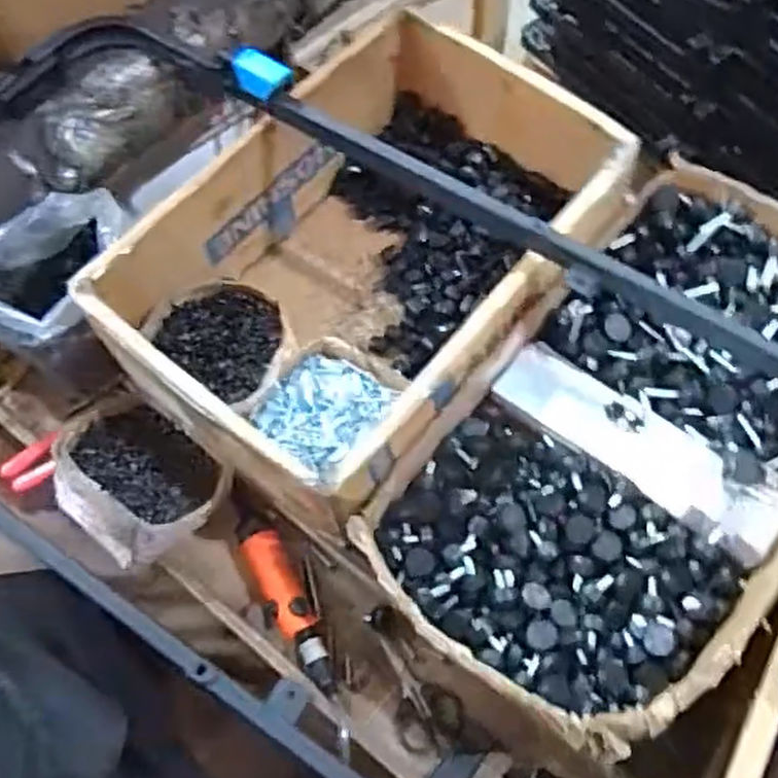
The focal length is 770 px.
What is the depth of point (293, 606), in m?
0.788
